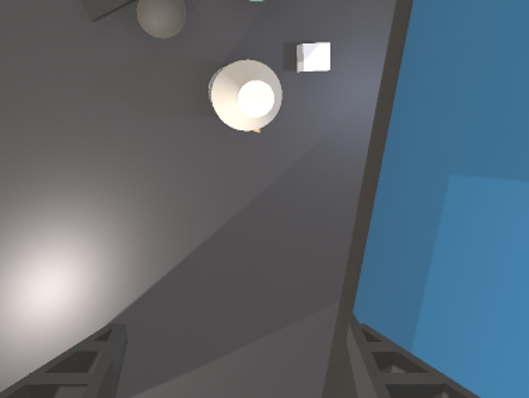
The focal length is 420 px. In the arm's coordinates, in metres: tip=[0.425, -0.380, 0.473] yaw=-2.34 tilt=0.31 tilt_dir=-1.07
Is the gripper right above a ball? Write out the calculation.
Ball: pixel (161, 13)
Where the gripper would land: (206, 134)
Error right in the image: about -0.049 m
Error up in the image: about 0.142 m
Image right, in the arm's axes = (cos(yaw), sin(yaw)) = (cos(-2.34), sin(-2.34)) = (-0.696, -0.718)
Image up, in the arm's axes = (-sin(yaw), cos(yaw)) = (0.718, -0.696)
Move = error right * image right + error up * image up = -0.049 * (-0.696, -0.718) + 0.142 * (0.718, -0.696) = (0.136, -0.064) m
Target = tip + move = (0.425, -0.380) + (0.136, -0.064) = (0.561, -0.444) m
Length of the move = sqrt(0.136^2 + (-0.064)^2) = 0.150 m
Lined up (within 0.02 m)? 0.150 >= 0.02, so no
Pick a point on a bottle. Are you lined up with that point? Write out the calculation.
Bottle: pixel (248, 95)
Where the gripper would land: (206, 134)
Error right in the image: about 0.031 m
Error up in the image: about 0.057 m
Image right, in the arm's axes = (cos(yaw), sin(yaw)) = (cos(-2.34), sin(-2.34)) = (-0.696, -0.718)
Image up, in the arm's axes = (-sin(yaw), cos(yaw)) = (0.718, -0.696)
Move = error right * image right + error up * image up = 0.031 * (-0.696, -0.718) + 0.057 * (0.718, -0.696) = (0.019, -0.062) m
Target = tip + move = (0.425, -0.380) + (0.019, -0.062) = (0.444, -0.442) m
Length of the move = sqrt(0.019^2 + (-0.062)^2) = 0.065 m
Lined up (within 0.02 m)? 0.065 >= 0.02, so no
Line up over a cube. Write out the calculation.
Cube: pixel (314, 56)
Where the gripper would land: (206, 134)
Error right in the image: about 0.130 m
Error up in the image: about 0.098 m
Image right, in the arm's axes = (cos(yaw), sin(yaw)) = (cos(-2.34), sin(-2.34)) = (-0.696, -0.718)
Image up, in the arm's axes = (-sin(yaw), cos(yaw)) = (0.718, -0.696)
Move = error right * image right + error up * image up = 0.130 * (-0.696, -0.718) + 0.098 * (0.718, -0.696) = (-0.020, -0.162) m
Target = tip + move = (0.425, -0.380) + (-0.020, -0.162) = (0.405, -0.542) m
Length of the move = sqrt((-0.020)^2 + (-0.162)^2) = 0.163 m
Lined up before the move (within 0.02 m)? 0.163 >= 0.02, so no
